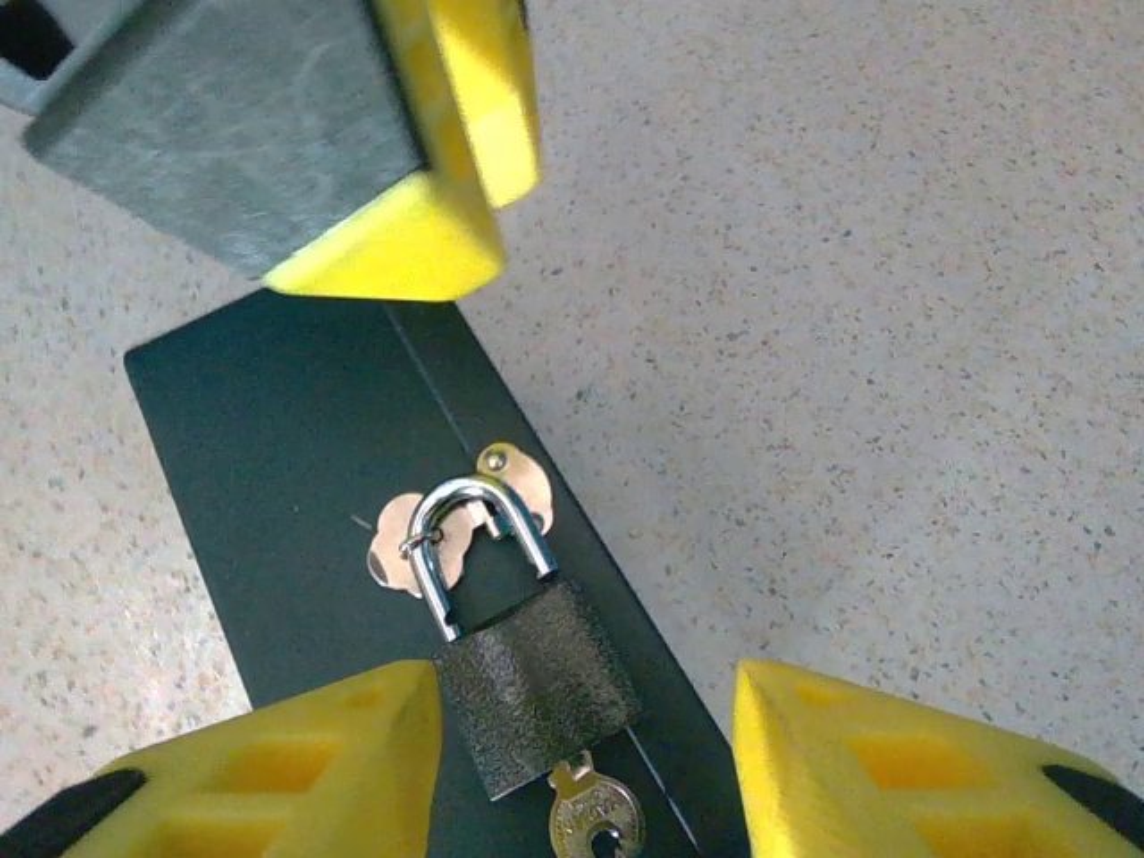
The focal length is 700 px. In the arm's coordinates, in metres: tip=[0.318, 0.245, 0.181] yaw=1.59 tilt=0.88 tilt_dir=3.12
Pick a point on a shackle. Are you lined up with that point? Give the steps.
Shackle: at (424, 558)
Spot straight below the gripper: (575, 709)
Error right in the image: about -0.029 m
Error up in the image: about 0.029 m
Image right, in the arm's axes = (cos(yaw), sin(yaw)) = (cos(1.59), sin(1.59)) = (-0.019, 1.000)
Image up, in the arm's axes = (-sin(yaw), cos(yaw)) = (-1.000, -0.019)
Move = error right * image right + error up * image up = -0.029 * (-0.019, 1.000) + 0.029 * (-1.000, -0.019) = (-0.028, -0.030) m
New position = tip + move = (0.318, 0.245) + (-0.028, -0.030) = (0.290, 0.215) m
Distance to move = sqrt((-0.028)^2 + (-0.030)^2) = 0.041 m
Lined up (within 0.02 m)? 0.041 >= 0.02, so no
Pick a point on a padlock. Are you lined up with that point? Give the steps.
Padlock: at (535, 681)
Spot straight below the gripper: (575, 709)
Error right in the image: about -0.007 m
Error up in the image: about 0.004 m
Image right, in the arm's axes = (cos(yaw), sin(yaw)) = (cos(1.59), sin(1.59)) = (-0.019, 1.000)
Image up, in the arm's axes = (-sin(yaw), cos(yaw)) = (-1.000, -0.019)
Move = error right * image right + error up * image up = -0.007 * (-0.019, 1.000) + 0.004 * (-1.000, -0.019) = (-0.004, -0.007) m
New position = tip + move = (0.318, 0.245) + (-0.004, -0.007) = (0.314, 0.238) m
Distance to move = sqrt((-0.004)^2 + (-0.007)^2) = 0.008 m
Lined up (within 0.02 m)? 0.008 < 0.02, so yes
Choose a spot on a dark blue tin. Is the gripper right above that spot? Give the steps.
Dark blue tin: at (286, 465)
Spot straight below the gripper: (575, 709)
Error right in the image: about -0.062 m
Error up in the image: about 0.050 m
Image right, in the arm's axes = (cos(yaw), sin(yaw)) = (cos(1.59), sin(1.59)) = (-0.019, 1.000)
Image up, in the arm's axes = (-sin(yaw), cos(yaw)) = (-1.000, -0.019)
Move = error right * image right + error up * image up = -0.062 * (-0.019, 1.000) + 0.050 * (-1.000, -0.019) = (-0.049, -0.063) m
New position = tip + move = (0.318, 0.245) + (-0.049, -0.063) = (0.269, 0.182) m
Distance to move = sqrt((-0.049)^2 + (-0.063)^2) = 0.080 m
Lined up (within 0.02 m)? 0.080 >= 0.02, so no
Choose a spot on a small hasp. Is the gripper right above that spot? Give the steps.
Small hasp: at (510, 474)
Spot straight below the gripper: (575, 709)
Error right in the image: about -0.013 m
Error up in the image: about 0.047 m
Image right, in the arm's axes = (cos(yaw), sin(yaw)) = (cos(1.59), sin(1.59)) = (-0.019, 1.000)
Image up, in the arm's axes = (-sin(yaw), cos(yaw)) = (-1.000, -0.019)
Move = error right * image right + error up * image up = -0.013 * (-0.019, 1.000) + 0.047 * (-1.000, -0.019) = (-0.047, -0.014) m
New position = tip + move = (0.318, 0.245) + (-0.047, -0.014) = (0.271, 0.231) m
Distance to move = sqrt((-0.047)^2 + (-0.014)^2) = 0.049 m
Lined up (within 0.02 m)? 0.049 >= 0.02, so no
